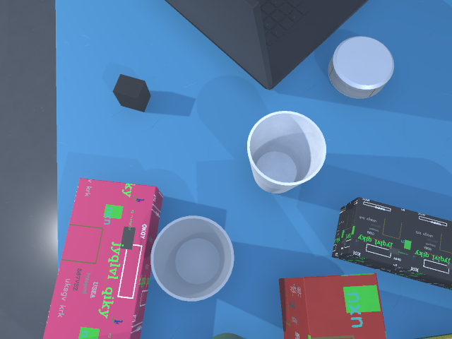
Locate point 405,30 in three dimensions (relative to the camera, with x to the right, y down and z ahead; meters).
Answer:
(0.274, -0.214, 0.577)

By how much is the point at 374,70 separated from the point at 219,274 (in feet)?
1.128

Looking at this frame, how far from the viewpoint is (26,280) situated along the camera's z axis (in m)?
1.260

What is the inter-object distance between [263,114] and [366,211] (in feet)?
0.652

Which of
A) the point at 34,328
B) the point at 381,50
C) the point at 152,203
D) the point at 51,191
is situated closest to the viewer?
the point at 152,203

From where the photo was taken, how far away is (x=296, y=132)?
0.460 meters

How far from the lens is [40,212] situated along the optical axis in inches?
52.18

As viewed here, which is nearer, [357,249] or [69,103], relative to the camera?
[357,249]

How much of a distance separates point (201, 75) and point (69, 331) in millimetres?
372

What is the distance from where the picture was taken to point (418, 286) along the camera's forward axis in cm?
47.0

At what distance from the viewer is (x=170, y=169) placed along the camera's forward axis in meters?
0.513

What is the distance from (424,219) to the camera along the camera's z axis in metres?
0.424

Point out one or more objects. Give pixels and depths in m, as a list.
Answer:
- can (360, 67): 0.519 m
- block (132, 92): 0.499 m

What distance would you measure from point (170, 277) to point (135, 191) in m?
0.110

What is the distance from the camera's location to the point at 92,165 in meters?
0.515

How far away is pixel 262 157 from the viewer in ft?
1.687

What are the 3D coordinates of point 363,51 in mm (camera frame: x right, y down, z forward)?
(192, -164, 526)

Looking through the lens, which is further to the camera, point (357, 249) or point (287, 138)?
point (287, 138)
